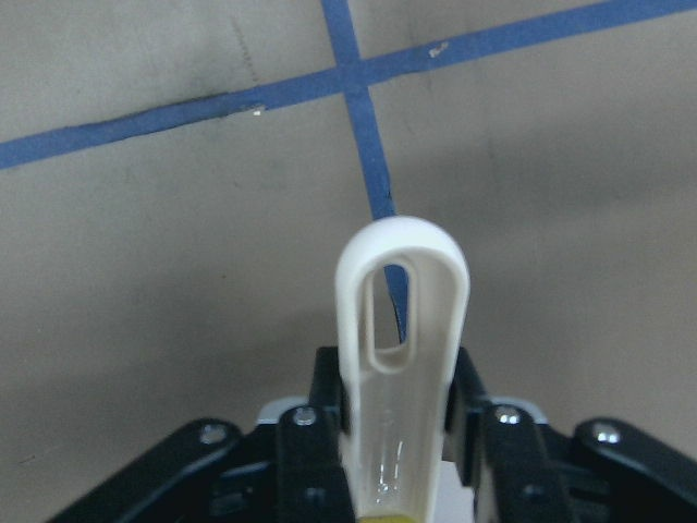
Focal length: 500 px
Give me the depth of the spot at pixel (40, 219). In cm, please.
That's 21.3 centimetres.
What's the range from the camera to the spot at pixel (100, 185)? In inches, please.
Close to 8.3 inches.
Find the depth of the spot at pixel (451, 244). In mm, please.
Roughly 120 millimetres from the viewpoint.
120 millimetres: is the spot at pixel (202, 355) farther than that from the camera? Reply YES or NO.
YES
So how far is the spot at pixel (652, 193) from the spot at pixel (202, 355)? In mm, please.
That's roughly 208 millimetres.
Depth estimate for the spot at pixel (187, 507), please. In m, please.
0.093 metres, roughly.
